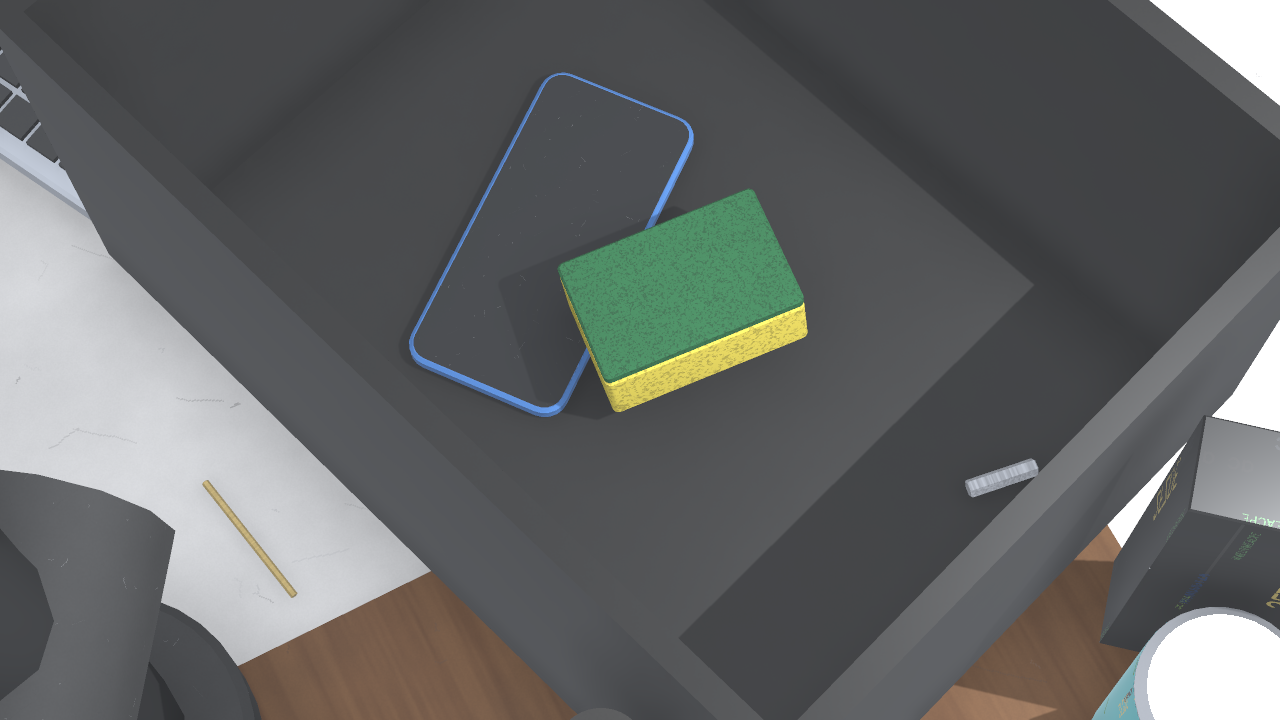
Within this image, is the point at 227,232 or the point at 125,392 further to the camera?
the point at 125,392

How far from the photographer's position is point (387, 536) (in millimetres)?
1049

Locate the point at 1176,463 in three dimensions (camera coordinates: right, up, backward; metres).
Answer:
(0.200, -0.039, -0.912)

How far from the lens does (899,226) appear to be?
1.094 meters

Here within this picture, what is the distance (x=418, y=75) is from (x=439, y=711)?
0.971ft

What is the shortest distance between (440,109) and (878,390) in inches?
9.37

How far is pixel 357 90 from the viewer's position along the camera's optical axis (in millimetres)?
1120

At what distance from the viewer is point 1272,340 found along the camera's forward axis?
3.538 feet

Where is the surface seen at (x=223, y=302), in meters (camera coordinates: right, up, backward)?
(-0.161, 0.022, -0.947)

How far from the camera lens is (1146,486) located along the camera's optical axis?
3.460 ft

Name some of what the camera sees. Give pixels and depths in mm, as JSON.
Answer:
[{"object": "sponge", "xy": [684, 299], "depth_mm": 1025}]

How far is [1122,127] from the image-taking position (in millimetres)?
947

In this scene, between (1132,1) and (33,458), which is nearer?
(1132,1)

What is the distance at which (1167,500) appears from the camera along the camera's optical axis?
35.99 inches

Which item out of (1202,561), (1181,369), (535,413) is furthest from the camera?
(535,413)

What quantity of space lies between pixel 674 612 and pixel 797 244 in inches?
7.00

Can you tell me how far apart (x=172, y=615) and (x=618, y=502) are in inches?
7.59

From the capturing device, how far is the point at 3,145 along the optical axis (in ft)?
3.613
